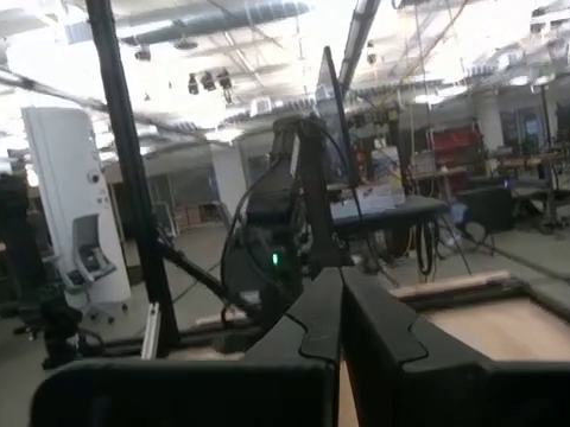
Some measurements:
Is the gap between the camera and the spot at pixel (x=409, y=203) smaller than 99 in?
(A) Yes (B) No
A
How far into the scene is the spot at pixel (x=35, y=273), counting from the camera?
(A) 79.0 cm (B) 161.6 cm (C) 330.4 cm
A
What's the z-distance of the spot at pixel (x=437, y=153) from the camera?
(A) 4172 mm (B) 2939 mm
A
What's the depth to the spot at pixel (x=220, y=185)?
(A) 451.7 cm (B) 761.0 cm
A
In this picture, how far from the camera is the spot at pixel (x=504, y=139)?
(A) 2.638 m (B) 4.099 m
B
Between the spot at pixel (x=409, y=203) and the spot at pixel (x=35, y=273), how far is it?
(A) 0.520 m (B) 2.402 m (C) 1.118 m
C
